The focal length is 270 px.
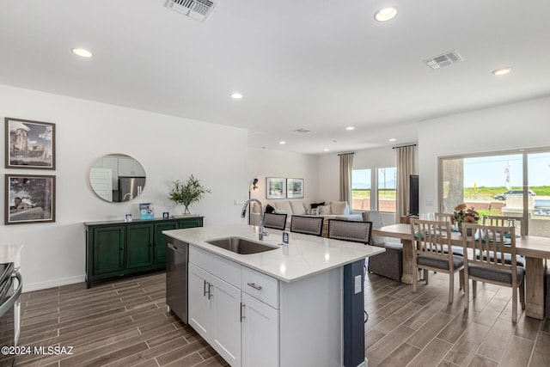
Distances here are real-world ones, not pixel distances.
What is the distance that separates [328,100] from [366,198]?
5.71m

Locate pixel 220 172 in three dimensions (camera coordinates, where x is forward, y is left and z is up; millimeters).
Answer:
(5461, 1113, 228)

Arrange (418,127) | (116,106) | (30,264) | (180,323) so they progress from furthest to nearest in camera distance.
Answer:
(418,127) > (116,106) > (30,264) > (180,323)

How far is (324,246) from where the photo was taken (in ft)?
7.57

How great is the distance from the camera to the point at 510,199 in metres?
4.32

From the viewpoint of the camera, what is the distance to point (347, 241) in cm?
261

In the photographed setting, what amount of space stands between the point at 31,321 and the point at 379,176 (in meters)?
8.42

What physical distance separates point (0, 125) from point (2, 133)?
101 mm

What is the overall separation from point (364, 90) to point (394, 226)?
7.26ft

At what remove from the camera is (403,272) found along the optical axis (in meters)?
3.95

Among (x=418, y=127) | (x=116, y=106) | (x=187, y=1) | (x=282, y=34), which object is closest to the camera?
(x=187, y=1)

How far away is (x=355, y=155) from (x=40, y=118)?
26.7ft

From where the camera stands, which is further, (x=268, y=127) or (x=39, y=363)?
(x=268, y=127)

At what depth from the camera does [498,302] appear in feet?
10.7

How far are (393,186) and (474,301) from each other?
209 inches

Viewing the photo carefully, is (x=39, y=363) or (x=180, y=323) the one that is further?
(x=180, y=323)

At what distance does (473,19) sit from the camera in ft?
6.81

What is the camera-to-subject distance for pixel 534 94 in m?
3.74

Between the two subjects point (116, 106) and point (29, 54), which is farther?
point (116, 106)

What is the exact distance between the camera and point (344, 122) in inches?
207

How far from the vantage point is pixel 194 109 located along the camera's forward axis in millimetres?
4434

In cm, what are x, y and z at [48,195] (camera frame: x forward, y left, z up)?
(369, 312, -17)

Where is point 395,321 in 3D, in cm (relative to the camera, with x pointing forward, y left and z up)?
(276, -125, -143)
